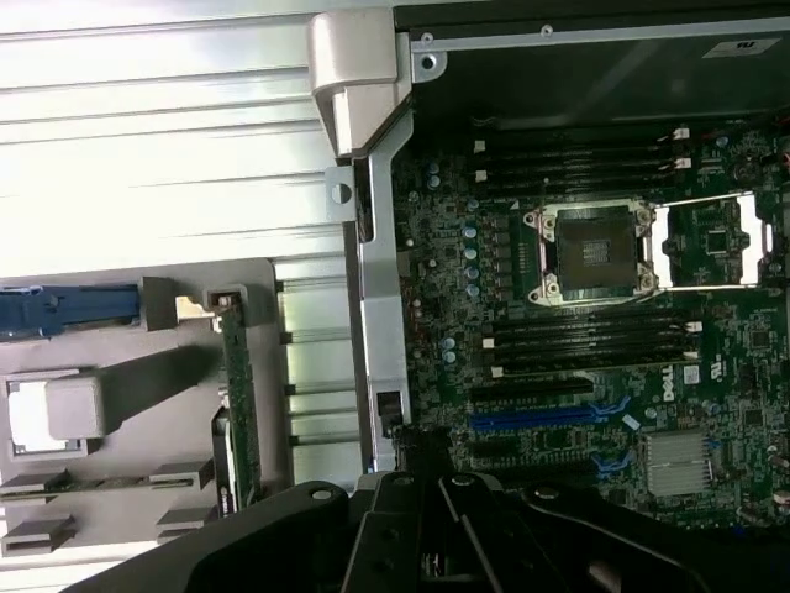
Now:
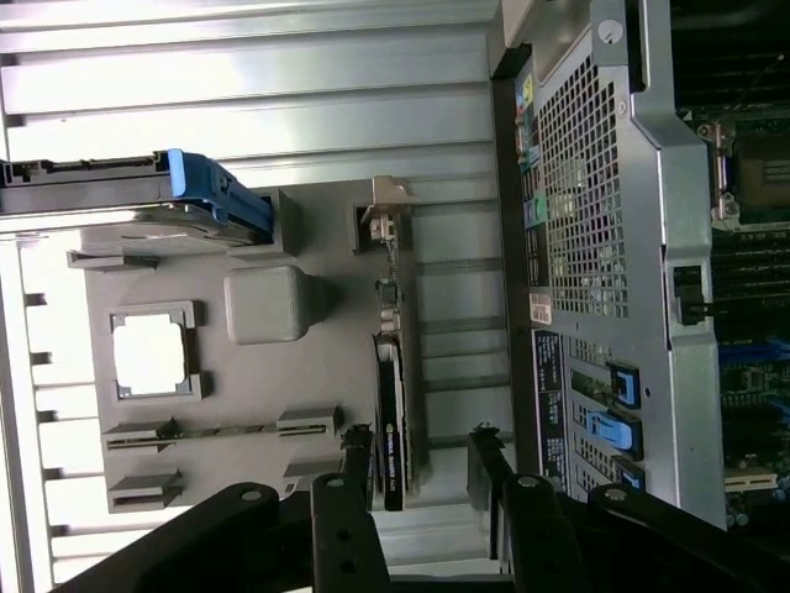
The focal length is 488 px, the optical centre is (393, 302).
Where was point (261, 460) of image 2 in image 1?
[144, 506]
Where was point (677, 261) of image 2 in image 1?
[379, 387]
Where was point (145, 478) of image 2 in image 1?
[40, 523]
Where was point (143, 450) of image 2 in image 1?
[32, 501]
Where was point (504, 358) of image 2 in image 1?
[359, 417]
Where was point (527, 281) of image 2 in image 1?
hidden
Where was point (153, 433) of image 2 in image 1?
[42, 486]
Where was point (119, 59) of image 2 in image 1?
[17, 152]
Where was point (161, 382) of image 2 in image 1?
[51, 440]
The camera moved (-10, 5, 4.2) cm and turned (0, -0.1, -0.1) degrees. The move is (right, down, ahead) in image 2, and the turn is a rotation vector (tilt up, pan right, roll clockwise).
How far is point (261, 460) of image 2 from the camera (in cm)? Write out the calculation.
Match in image 1: (144, 506)
Lens distortion: small
Without the rotation = (144, 506) rotated by (0, 0.1, 0.1) degrees = (145, 505)
Disparity in x = 145 - 261 = -116 px
Pixels from centre = 145 - 393 = -248 px
Depth = (focal length · move right - pixels from centre · move ahead) / disparity = (488 · (-10) - (-248) · 4.2) / (-116) = (-4880 - (-1041.6)) / (-116) = -3838.4 / (-116) = 33.1 cm
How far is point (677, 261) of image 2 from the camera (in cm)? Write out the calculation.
Match in image 1: (379, 387)
Lens distortion: small
Without the rotation = (379, 387) rotated by (0, 0.1, 0.1) degrees = (380, 387)
Disparity in x = 380 - 677 = -297 px
Pixels from centre = 380 - 393 = -13 px
Depth = (focal length · move right - pixels from centre · move ahead) / disparity = (488 · (-10) - (-13) · 4.2) / (-297) = (-4880 - (-54.6)) / (-297) = -4825.4 / (-297) = 16.2 cm
